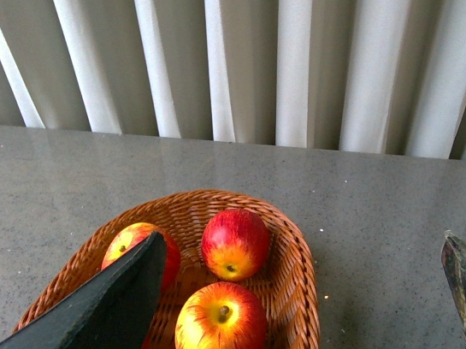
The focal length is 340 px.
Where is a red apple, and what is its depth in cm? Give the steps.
Position in the image: (221, 321)
Edges: (175, 327), (266, 327)
Size in the image = 266 − 175 = 91 px
Actual size ≈ 7.0 cm
Distance from the camera = focal length × actual size ÷ size in the image = 340 × 7.0 ÷ 91 = 26.2 cm
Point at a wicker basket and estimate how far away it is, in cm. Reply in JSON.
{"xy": [284, 285], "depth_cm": 33.9}
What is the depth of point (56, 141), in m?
0.71
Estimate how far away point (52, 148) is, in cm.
68.1
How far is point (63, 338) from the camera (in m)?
0.06
